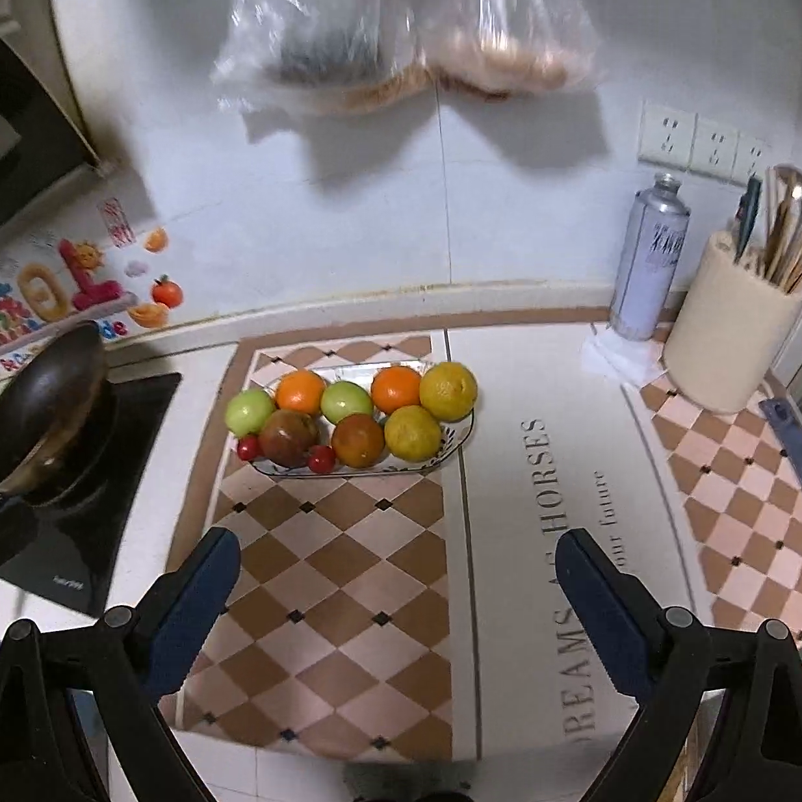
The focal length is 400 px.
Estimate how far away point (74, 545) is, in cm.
39.9
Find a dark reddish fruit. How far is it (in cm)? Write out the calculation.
Location: (288, 437)
Opposite edges: (274, 462), (302, 413)
Apparent size = sqrt((302 - 274)^2 + (462 - 413)^2) = 56 px
Real size ≈ 5.9 cm
Distance = focal length * real size / apparent size = 400 * 5.9 / 56 = 42.1 cm
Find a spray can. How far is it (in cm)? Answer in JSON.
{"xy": [648, 256], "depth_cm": 41.1}
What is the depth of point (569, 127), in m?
0.359
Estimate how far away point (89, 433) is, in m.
0.413
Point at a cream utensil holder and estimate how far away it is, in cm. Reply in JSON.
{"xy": [731, 321], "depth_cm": 33.0}
